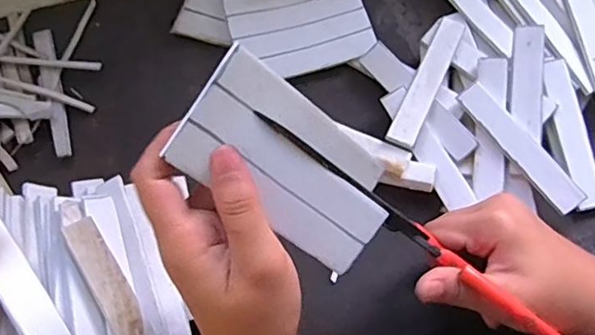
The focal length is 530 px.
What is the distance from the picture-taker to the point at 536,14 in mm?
403

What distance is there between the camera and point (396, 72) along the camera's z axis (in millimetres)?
396

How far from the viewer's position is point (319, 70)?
0.41 metres

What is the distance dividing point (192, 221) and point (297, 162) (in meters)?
0.06

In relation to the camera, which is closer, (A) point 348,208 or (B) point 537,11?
(A) point 348,208

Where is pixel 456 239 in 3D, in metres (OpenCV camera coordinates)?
(0.091, 0.041, 0.305)

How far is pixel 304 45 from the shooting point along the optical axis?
0.42m

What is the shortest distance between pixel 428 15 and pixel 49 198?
0.31 meters

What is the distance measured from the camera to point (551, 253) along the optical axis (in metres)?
0.29

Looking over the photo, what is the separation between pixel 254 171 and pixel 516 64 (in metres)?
0.23

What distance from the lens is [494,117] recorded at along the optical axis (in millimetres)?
372

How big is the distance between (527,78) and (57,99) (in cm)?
34.9

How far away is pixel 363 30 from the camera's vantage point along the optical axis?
413 mm

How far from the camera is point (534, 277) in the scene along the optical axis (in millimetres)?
280

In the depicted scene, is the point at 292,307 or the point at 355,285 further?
the point at 355,285

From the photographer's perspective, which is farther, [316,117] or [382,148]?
[382,148]

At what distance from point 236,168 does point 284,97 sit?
4.1 centimetres

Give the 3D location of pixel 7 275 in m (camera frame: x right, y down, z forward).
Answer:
(-0.152, 0.057, 0.283)

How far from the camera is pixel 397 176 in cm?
36.8

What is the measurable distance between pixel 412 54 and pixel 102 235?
0.859 feet

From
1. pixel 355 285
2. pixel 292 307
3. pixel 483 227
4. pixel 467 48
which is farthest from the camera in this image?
pixel 467 48

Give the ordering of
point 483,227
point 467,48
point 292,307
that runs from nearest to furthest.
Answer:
point 292,307
point 483,227
point 467,48

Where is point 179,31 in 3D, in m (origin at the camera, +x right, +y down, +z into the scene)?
(-0.095, -0.109, 0.429)
